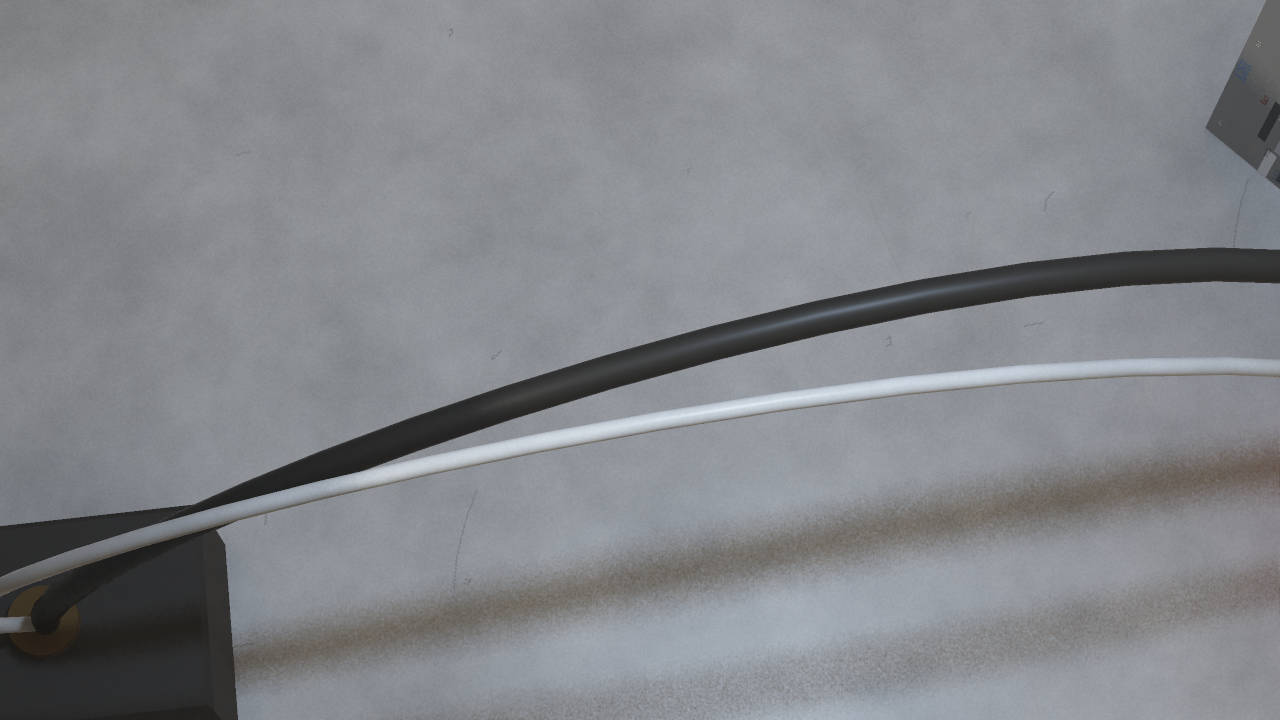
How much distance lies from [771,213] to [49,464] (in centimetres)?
27.6

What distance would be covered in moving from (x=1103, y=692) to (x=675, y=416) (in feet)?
1.042

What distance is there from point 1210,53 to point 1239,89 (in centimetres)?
5.7

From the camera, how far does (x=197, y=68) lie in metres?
1.089

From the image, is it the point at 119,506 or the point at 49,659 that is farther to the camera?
the point at 119,506

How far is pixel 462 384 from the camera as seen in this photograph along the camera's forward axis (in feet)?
3.453

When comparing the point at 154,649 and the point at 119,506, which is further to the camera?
the point at 119,506

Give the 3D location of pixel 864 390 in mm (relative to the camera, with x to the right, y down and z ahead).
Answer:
(59, 8, 763)

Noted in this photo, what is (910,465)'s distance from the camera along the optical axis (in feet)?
3.419

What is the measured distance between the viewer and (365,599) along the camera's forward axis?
102.9cm

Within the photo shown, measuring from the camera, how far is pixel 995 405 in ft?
3.439

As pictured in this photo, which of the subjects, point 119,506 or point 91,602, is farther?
point 119,506

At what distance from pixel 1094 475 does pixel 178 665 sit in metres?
0.329

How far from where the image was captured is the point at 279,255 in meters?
1.067

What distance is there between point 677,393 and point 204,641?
0.198 metres

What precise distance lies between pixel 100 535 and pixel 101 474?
75 mm

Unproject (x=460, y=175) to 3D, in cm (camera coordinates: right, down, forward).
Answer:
(-6.6, -6.8, 107.6)

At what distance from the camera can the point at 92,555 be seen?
803 mm

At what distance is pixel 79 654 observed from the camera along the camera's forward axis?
0.961 metres

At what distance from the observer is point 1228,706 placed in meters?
1.016

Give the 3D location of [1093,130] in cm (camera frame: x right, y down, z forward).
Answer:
(16.8, -8.5, 107.9)
